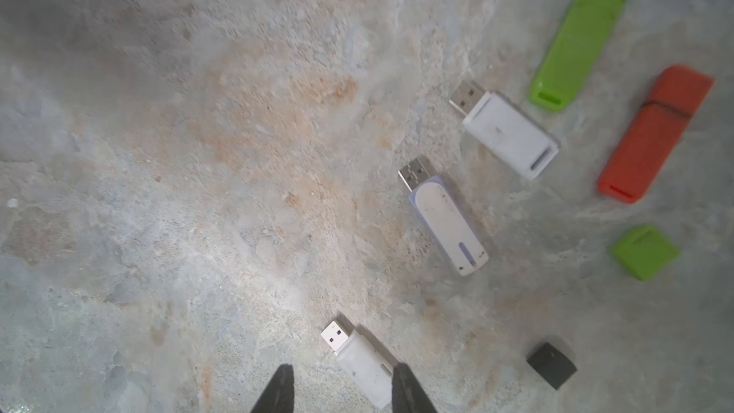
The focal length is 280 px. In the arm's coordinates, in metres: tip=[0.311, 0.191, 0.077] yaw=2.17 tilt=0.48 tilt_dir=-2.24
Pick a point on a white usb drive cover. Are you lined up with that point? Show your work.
White usb drive cover: pixel (435, 206)
Spot straight below the gripper: (362, 309)
Error right in the image ~ 0.038 m
Error up in the image ~ 0.055 m
Image right, in the arm's axes = (cos(yaw), sin(yaw)) = (cos(2.17), sin(2.17)) = (-0.564, 0.826)
Image up, in the arm's axes = (-sin(yaw), cos(yaw)) = (-0.826, -0.564)
Move = error right * image right + error up * image up = 0.038 * (-0.564, 0.826) + 0.055 * (-0.826, -0.564) = (-0.067, 0.000) m
Target = tip + move = (0.311, 0.191) + (-0.067, 0.000) = (0.244, 0.191) m
Distance to move = sqrt((-0.067)**2 + 0.000**2) = 0.067 m
Lined up (within 0.02 m)? 0.067 >= 0.02, so no
